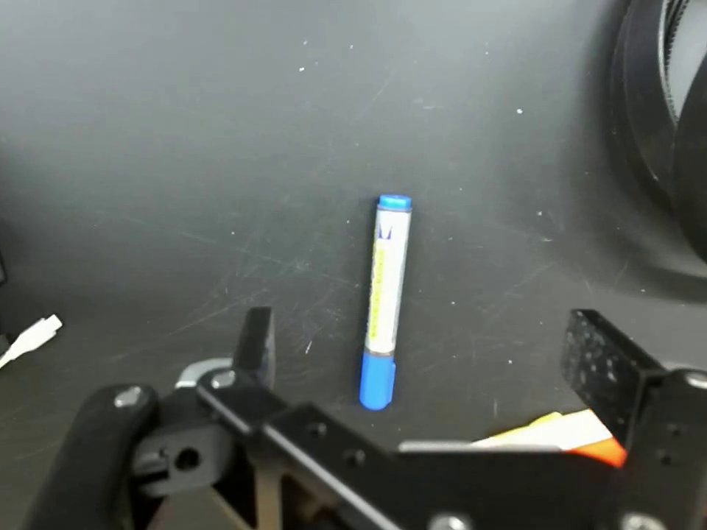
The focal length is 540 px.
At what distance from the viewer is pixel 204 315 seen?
0.310 m

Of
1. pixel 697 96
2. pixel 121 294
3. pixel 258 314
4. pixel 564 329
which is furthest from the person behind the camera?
pixel 564 329

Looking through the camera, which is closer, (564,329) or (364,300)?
(364,300)

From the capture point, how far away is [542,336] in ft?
1.125

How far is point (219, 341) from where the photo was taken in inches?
12.43

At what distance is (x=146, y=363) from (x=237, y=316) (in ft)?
0.202

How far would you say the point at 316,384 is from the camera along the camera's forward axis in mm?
333

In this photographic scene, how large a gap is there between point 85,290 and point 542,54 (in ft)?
0.927

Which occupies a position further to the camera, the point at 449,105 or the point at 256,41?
the point at 449,105

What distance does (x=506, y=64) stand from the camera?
0.969 ft

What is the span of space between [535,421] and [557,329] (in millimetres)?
65

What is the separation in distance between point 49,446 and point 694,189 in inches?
14.96

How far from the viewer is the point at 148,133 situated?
10.98 inches

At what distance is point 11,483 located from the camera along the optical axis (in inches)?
12.83

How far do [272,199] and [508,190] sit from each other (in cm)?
13.4

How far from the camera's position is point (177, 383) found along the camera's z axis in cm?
31.8

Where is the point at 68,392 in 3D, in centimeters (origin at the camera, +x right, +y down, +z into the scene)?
(-17.0, 7.6, 31.3)

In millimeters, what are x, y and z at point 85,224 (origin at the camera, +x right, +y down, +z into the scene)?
(-146, -22, 287)

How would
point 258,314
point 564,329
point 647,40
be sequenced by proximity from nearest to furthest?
point 258,314, point 647,40, point 564,329

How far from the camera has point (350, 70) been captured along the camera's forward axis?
285mm

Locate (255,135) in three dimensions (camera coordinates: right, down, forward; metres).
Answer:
(-0.053, -0.069, 0.286)

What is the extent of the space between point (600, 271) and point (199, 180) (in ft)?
0.791
